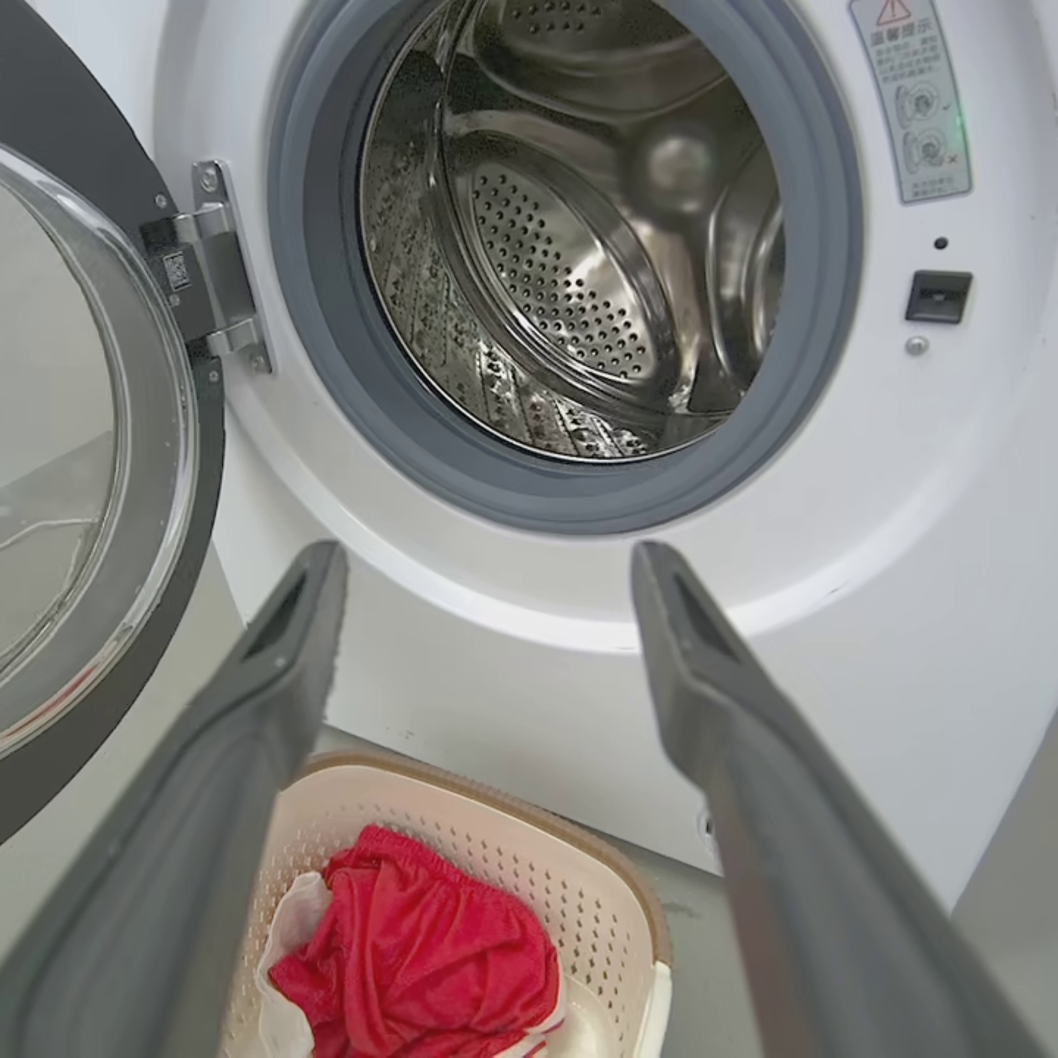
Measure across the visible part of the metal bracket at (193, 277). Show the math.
Actual span ≈ 6.0 cm
Opposite edges: (159, 285), (245, 265)
Apparent span = sqrt((245 - 159)^2 + (285 - 265)^2) = 88 px
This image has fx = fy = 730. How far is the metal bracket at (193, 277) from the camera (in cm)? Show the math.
Depth = focal length * actual span / apparent span = 730 * 6.0 / 88 = 49.8 cm
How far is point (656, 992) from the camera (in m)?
0.394
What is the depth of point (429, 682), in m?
0.615
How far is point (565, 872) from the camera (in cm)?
50.5
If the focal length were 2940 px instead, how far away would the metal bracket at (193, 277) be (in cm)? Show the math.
Depth = focal length * actual span / apparent span = 2940 * 6.0 / 88 = 200.5 cm
